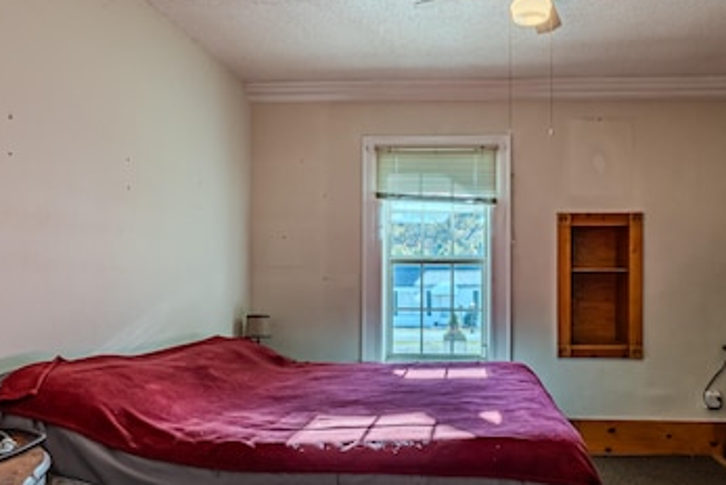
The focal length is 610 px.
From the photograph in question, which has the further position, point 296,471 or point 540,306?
point 540,306

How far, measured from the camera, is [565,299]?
412 centimetres

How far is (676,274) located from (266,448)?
3.26 metres

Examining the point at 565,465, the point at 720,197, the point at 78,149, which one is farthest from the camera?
the point at 720,197

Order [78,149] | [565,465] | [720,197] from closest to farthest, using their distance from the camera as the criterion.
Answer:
[565,465], [78,149], [720,197]

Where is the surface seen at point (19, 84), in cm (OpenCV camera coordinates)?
(-116, -53, 231)

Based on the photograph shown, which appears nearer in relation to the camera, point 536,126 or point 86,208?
point 86,208

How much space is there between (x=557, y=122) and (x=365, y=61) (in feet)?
4.54

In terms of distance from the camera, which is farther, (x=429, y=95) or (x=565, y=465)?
(x=429, y=95)

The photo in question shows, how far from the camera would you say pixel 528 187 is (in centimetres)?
420

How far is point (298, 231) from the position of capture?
4494 mm

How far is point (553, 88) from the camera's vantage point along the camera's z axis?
417cm

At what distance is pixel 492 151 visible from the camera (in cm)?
427

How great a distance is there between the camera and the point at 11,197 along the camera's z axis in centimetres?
225

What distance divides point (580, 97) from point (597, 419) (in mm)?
2237

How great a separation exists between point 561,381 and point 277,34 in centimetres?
286

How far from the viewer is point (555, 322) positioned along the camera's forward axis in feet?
13.5

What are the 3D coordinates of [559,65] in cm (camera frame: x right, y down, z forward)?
(128, -113, 389)

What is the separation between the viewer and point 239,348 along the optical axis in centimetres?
344

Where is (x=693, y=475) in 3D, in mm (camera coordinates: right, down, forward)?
(1992, 1404, 3373)

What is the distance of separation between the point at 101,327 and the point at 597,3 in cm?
273

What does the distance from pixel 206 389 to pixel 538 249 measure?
2493 millimetres

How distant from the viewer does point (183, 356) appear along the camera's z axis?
2.94m
